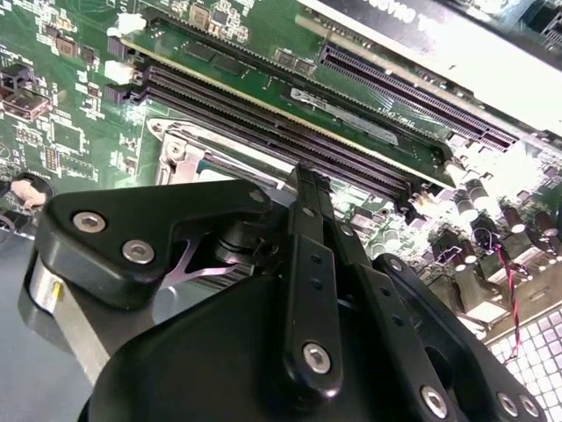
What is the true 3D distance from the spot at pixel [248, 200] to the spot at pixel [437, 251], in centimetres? Approximately 13.2 centimetres
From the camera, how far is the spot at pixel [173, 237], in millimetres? Approximately 85 millimetres
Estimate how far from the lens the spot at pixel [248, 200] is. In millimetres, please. Approximately 109 millimetres
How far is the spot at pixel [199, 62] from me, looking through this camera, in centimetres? Approximately 12.3 centimetres
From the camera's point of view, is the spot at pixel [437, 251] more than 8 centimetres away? Yes
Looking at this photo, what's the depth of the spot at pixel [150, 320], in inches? Approximately 2.8 inches
